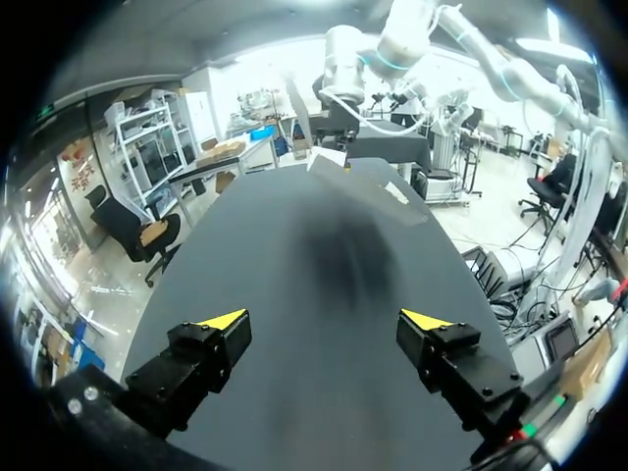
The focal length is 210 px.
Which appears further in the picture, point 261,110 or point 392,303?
point 261,110

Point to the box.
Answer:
(327, 157)

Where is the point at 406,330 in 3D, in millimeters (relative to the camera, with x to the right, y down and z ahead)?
(44, 47, 96)

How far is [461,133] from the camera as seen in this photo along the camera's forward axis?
4.910ft

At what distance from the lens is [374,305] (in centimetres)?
31.1

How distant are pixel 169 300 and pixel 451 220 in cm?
201.8

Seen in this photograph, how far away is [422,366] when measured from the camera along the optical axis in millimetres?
73

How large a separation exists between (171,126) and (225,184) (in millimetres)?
1878

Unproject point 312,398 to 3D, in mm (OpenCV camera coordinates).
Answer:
(-14, 200, 209)

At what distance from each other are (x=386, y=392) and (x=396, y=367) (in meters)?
0.039

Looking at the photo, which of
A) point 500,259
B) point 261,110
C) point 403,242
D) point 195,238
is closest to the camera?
point 403,242

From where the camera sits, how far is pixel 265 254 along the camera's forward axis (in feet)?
1.435

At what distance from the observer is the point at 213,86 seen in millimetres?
2976

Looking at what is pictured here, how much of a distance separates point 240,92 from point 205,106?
3.314ft

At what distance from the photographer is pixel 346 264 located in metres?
0.387

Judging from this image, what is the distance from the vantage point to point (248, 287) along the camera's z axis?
371 mm

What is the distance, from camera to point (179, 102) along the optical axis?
2348 millimetres

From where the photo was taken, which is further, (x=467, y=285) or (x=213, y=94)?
(x=213, y=94)

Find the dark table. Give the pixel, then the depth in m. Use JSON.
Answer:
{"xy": [294, 244], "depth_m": 0.451}
